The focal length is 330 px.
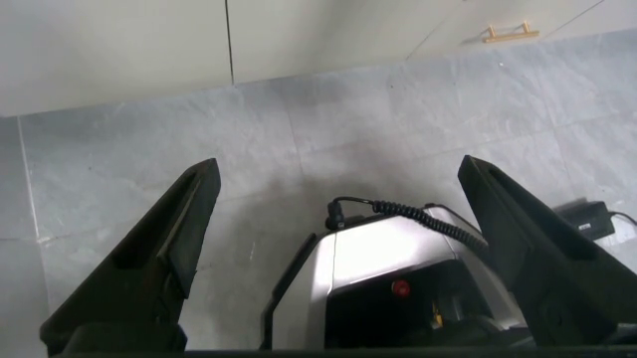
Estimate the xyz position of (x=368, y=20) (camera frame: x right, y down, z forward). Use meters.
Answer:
(0.094, -0.284, 0.569)

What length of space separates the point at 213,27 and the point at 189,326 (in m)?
0.59

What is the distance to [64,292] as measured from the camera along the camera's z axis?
25.71 inches

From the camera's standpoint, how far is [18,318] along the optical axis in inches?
22.66

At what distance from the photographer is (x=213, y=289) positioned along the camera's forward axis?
0.71 metres

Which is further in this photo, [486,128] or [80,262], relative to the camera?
[486,128]

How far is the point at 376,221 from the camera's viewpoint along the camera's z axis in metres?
0.55

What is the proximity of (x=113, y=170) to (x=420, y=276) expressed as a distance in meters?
0.66

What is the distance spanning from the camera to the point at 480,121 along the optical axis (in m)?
0.93

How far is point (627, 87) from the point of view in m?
1.07

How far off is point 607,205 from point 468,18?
76.3cm

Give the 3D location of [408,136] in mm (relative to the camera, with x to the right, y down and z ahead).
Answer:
(246, -121, 861)

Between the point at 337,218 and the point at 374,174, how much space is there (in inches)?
11.64

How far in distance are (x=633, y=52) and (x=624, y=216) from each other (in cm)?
58.7

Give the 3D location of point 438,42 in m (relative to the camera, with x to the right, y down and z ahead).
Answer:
(0.284, -0.324, 0.749)

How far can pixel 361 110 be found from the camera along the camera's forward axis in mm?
843

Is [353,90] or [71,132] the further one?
[353,90]

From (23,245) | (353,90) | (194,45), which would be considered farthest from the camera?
(353,90)

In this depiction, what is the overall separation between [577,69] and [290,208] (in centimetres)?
104.4

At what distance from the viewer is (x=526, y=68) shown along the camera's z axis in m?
1.00

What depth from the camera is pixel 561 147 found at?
0.98 m

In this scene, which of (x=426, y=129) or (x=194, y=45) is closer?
(x=194, y=45)

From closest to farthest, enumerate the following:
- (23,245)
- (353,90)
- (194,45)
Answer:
(194,45) < (23,245) < (353,90)
